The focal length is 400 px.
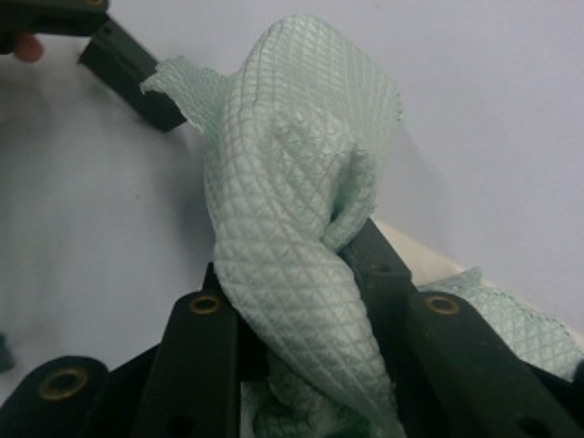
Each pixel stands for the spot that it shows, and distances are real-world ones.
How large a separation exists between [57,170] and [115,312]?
6.4 centimetres

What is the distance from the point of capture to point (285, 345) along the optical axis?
0.070 metres

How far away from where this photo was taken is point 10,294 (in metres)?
0.126

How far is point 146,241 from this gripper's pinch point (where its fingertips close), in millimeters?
56

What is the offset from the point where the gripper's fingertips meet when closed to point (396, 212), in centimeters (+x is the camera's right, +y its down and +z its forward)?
(3.6, -0.9, 3.0)

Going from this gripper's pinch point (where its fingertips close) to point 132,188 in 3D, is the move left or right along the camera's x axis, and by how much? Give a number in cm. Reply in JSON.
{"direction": "left", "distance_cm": 6.1}

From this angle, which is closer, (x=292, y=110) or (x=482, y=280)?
(x=292, y=110)

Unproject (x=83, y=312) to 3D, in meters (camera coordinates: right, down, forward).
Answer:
(-0.068, 0.031, 0.124)

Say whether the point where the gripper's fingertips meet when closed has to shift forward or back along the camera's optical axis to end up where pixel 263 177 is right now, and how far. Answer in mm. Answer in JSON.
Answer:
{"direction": "back", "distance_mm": 41}

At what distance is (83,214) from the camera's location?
5.50 inches

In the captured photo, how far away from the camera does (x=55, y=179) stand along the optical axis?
14.6 centimetres

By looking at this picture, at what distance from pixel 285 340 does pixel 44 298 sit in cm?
9.9

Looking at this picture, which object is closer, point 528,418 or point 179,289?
point 528,418

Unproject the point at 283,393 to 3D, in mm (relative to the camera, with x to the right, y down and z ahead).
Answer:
(-2, 34, 78)

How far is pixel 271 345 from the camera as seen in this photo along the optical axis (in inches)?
2.81

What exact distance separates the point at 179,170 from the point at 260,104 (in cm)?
8.2

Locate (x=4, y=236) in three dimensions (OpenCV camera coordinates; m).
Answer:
(-0.104, 0.006, 0.135)

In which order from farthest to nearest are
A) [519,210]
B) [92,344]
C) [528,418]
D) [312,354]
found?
[519,210]
[92,344]
[312,354]
[528,418]

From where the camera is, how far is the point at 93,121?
15.8cm

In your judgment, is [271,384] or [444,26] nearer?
[271,384]

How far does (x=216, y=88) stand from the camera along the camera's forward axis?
10.2 cm

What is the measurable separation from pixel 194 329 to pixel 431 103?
0.458 feet

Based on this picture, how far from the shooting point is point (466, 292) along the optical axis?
106 mm

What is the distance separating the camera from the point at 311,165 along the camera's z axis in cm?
7.8

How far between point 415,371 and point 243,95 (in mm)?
59

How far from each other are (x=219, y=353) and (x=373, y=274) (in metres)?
0.032

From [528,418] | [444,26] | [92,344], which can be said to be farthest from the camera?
[444,26]
